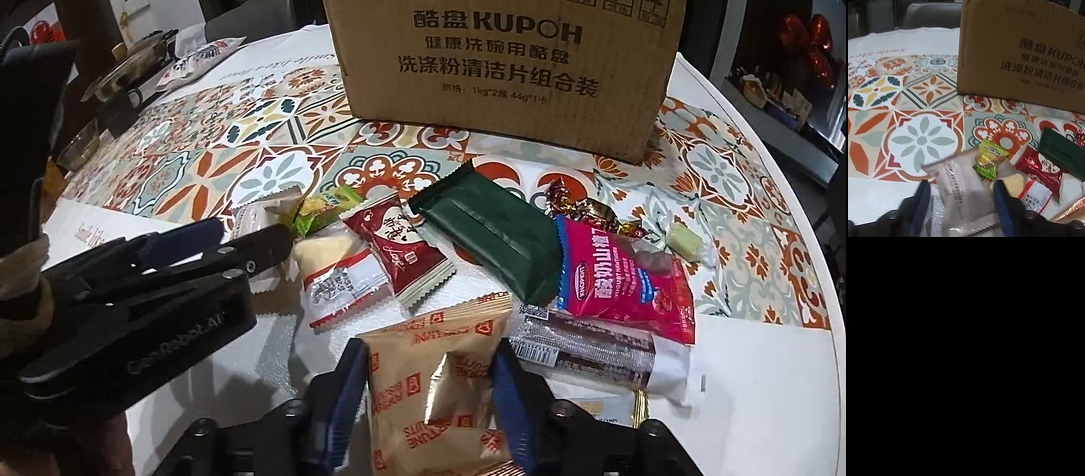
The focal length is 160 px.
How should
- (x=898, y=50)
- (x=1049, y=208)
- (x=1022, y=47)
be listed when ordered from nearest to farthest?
(x=1049, y=208)
(x=1022, y=47)
(x=898, y=50)

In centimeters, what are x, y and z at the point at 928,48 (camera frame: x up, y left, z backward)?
(17.7, 9.2, -37.3)

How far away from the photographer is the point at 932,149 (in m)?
0.160

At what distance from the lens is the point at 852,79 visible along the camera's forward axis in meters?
0.256

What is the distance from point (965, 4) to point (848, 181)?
213 millimetres

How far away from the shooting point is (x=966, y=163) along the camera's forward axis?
12.0 centimetres

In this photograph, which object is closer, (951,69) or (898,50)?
(951,69)

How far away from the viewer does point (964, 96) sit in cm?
22.9

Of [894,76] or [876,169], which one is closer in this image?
[876,169]

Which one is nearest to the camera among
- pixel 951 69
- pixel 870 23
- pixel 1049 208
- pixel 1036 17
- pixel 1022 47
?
pixel 1049 208

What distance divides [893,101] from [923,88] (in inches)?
1.93

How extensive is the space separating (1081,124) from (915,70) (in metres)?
0.299

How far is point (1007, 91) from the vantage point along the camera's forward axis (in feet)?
0.720

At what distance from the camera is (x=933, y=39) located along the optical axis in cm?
43.7

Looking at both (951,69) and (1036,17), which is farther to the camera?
(951,69)

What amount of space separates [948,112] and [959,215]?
127 millimetres

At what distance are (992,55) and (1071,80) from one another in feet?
0.389

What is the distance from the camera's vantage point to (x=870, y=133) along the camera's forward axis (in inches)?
6.49

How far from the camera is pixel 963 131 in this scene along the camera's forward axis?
0.181m

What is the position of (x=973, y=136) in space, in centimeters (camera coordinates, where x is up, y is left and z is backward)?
(-1.9, -0.7, -17.7)

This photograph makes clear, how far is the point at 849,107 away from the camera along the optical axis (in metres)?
0.196

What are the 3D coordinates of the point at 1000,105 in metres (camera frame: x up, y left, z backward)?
(0.019, -0.046, -0.223)
